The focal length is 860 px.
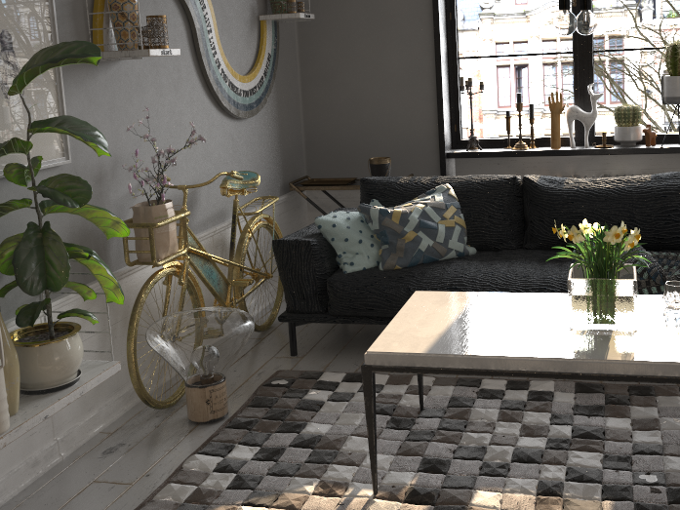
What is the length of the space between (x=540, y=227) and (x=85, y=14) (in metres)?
2.37

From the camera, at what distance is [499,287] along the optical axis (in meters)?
3.93

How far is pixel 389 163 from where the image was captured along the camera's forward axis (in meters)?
5.34

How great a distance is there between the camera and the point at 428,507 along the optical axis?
2796mm

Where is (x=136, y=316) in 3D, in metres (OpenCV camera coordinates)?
(-0.80, 0.24, 3.52)

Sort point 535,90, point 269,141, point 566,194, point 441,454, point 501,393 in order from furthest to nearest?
1. point 535,90
2. point 269,141
3. point 566,194
4. point 501,393
5. point 441,454

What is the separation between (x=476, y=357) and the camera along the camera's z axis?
2678 mm

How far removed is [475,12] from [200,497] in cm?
3437

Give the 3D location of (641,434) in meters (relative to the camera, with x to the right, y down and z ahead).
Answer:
(1.11, 0.66, 3.17)

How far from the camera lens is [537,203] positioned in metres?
4.34

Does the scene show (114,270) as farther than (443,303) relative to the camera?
Yes

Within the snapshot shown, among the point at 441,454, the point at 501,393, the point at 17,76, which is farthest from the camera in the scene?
the point at 501,393

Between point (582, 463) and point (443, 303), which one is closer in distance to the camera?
point (582, 463)

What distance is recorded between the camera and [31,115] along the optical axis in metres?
3.16

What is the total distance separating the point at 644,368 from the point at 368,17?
3.58 metres

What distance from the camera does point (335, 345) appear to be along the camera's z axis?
4430mm

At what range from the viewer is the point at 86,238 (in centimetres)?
354

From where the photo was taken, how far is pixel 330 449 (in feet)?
10.7

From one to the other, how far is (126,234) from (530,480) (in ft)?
5.37

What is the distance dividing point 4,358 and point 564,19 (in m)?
2.01

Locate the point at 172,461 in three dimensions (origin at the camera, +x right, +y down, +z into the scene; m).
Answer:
(-0.61, 0.75, 3.31)

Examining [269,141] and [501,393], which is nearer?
[501,393]

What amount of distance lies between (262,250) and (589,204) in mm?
1980
